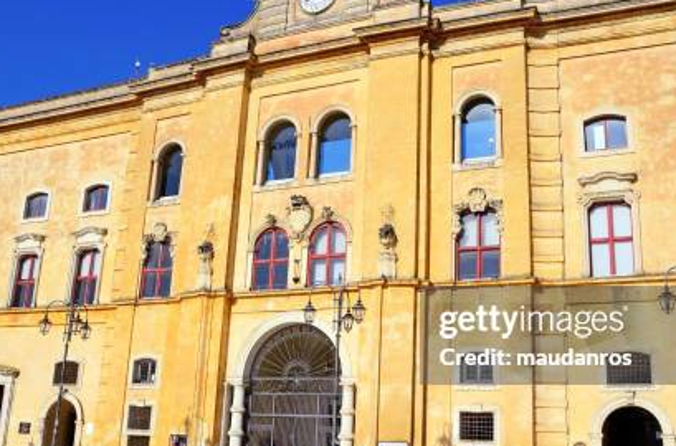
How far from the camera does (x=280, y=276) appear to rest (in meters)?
26.0

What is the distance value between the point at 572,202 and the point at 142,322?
47.4ft

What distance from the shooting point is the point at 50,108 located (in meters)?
33.1

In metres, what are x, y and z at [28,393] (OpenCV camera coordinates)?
(-11.03, 6.10, 29.00)

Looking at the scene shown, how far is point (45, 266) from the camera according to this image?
30.7m

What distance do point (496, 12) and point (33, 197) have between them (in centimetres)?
1929

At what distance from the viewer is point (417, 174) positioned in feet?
80.2

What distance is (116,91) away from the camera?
104ft

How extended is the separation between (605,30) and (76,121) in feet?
65.9

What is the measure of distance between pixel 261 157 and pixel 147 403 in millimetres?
8908

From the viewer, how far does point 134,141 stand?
30.8 m

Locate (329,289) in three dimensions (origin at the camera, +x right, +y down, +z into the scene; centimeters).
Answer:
(-25, 202, 2464)

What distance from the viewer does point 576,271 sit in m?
22.7

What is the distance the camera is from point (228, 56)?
28.3 m

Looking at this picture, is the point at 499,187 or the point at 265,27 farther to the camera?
the point at 265,27

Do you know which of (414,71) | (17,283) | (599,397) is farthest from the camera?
(17,283)

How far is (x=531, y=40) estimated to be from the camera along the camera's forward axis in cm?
2525

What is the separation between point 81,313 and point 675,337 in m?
19.5

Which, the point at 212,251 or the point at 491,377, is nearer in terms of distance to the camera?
the point at 491,377

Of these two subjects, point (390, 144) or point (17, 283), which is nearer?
point (390, 144)

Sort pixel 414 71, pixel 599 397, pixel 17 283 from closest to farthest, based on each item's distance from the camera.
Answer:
pixel 599 397, pixel 414 71, pixel 17 283

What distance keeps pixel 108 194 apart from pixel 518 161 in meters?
15.5

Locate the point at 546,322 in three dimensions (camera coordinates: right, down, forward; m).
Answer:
(5.70, 2.74, 22.41)
